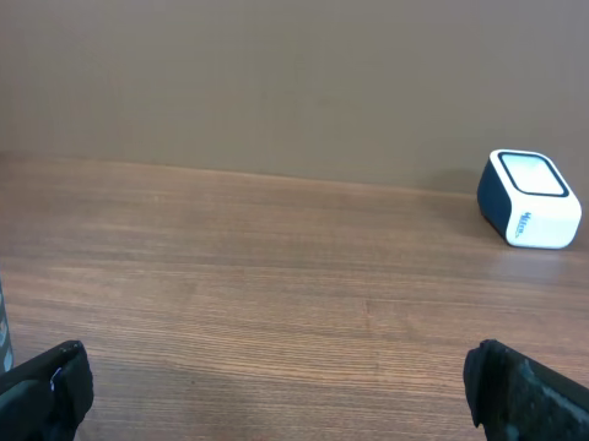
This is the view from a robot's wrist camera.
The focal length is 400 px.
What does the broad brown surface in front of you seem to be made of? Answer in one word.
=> Wood
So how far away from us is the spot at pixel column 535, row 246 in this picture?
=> It's about 50.5 cm away.
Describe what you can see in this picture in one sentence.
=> A small white and dark blue device sits toward the back right of a brown wood-grain surface, with a plain wall behind it, black gripper fingers at the lower corners and part of another object at the left edge.
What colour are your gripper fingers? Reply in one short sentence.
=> My gripper fingers are black.
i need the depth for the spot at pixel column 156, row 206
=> Close to 51.4 cm.
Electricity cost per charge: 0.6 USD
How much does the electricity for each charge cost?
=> 0.6 USD per charge
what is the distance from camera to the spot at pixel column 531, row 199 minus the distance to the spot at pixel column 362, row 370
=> The spot at pixel column 531, row 199 sits 16.9 cm further back.
